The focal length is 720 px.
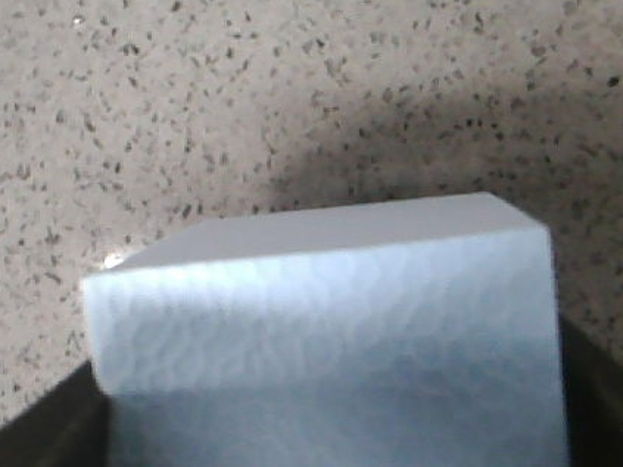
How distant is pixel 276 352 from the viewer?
0.09 metres

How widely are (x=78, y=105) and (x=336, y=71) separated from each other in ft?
0.21

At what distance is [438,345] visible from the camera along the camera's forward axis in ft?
0.30

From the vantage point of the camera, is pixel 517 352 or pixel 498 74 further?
pixel 498 74

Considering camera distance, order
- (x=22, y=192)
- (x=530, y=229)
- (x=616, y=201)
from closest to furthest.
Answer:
(x=530, y=229) → (x=616, y=201) → (x=22, y=192)

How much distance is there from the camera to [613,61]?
0.15m

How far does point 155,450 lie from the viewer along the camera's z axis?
0.314 ft

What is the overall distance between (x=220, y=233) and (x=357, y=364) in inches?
1.72

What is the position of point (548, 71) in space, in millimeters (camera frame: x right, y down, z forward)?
(52, -36, 156)

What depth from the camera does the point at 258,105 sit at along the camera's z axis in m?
0.17

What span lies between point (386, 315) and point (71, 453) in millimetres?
38

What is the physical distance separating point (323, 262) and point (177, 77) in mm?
96

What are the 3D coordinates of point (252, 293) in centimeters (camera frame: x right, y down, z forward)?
(-0.7, 0.8, 9.3)

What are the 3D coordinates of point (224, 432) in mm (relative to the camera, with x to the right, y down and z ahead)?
(-11, 25, 95)

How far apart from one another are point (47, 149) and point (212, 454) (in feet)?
0.36

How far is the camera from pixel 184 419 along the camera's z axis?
0.10 metres

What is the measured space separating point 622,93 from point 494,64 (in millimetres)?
28

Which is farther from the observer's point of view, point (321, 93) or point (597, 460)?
point (321, 93)

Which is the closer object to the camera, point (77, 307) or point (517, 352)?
point (517, 352)

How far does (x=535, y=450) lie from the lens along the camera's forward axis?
92mm

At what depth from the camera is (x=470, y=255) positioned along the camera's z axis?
0.09 m

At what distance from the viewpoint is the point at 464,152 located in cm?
16.2

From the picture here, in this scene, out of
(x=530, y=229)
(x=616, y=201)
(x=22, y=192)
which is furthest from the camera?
(x=22, y=192)
